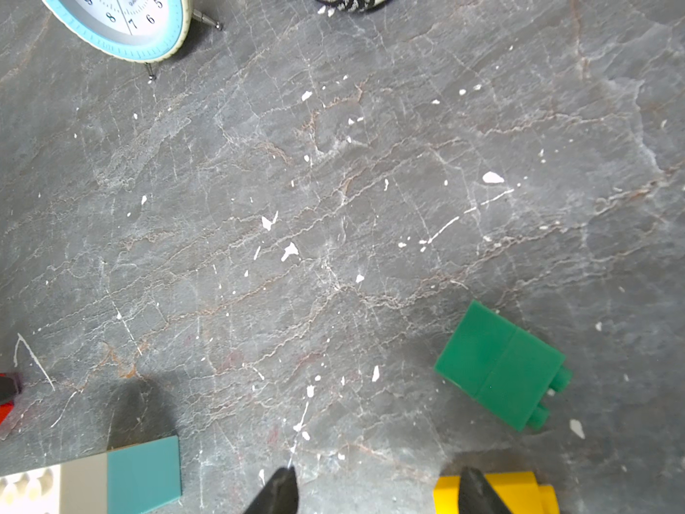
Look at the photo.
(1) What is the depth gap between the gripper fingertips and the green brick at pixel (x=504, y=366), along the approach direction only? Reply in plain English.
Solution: Still 39 millimeters.
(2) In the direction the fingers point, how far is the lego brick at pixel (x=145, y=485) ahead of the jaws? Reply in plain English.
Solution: Estimated 49 millimeters.
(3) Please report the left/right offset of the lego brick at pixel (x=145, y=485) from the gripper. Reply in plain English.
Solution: Best guess: 124 millimeters to the left.
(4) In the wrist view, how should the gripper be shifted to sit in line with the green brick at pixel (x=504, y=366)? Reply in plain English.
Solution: Shift it 46 millimeters to the right and 9 millimeters up.
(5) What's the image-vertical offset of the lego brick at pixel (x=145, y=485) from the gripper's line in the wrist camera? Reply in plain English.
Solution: Shift 72 millimeters down to line up.
